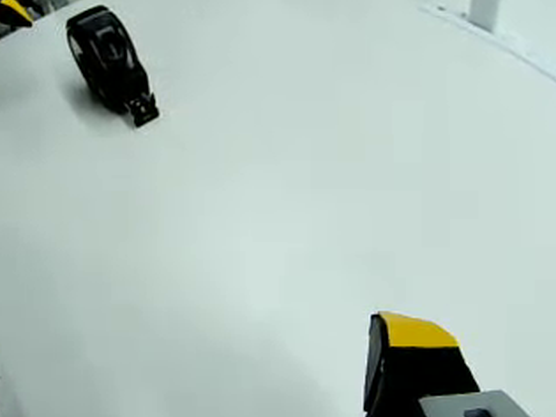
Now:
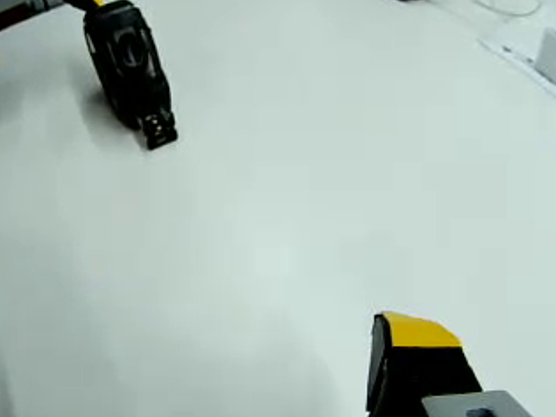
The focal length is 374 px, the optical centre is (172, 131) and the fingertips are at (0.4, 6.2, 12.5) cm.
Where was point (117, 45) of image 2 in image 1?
[100, 42]
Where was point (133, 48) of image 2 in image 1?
[114, 43]
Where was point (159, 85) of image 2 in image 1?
[137, 74]
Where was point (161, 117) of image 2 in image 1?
[143, 100]
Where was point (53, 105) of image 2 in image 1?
[44, 102]
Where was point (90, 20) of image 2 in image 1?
[72, 25]
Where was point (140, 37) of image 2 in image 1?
[119, 34]
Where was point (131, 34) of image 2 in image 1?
[111, 32]
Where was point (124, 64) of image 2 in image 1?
[108, 58]
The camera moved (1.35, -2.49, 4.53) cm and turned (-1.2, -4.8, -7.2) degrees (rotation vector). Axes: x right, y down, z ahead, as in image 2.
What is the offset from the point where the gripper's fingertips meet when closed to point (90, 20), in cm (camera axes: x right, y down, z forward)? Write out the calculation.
In image 1: (72, 25)
Lens distortion: small
Corrected for the turn = (72, 25) rotated by (1.2, 4.8, 7.2) degrees = (119, 9)
Parallax in x = 119 − 90 = 29 px
Pixels from centre = 119 − 172 = -53 px
Depth = (focal length × move right − pixels from centre × move ahead) ÷ parallax = (374 × 1.35 − (-53) × 4.53) ÷ 29 = (504.9 − (-240.09)) ÷ 29 = 744.99 ÷ 29 = 25.7 cm
Right of the camera ≈ -5.9 cm
Down from the camera ≈ -8.0 cm
From the fingertips = (right, down, depth) − fingertips = (-5.9, -8.0, 25.7) − (0.4, 6.2, 12.5) = (-6.3, -14.2, 13.2) cm
Would the fingertips close on that exact spot? no
